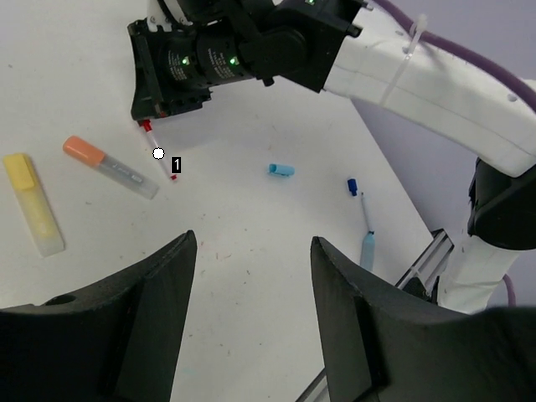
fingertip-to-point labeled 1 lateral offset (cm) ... 14.9 to the left
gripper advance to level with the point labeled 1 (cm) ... 26.1
